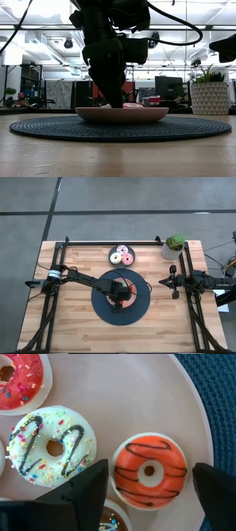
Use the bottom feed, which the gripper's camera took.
To aim the arm at the pink plate at (125, 389), jog it 1.9 centimeters left and 4.7 centimeters up.
Along where the gripper points, the separation between its tips and the pink plate at (125, 389) is 2.3 centimeters.
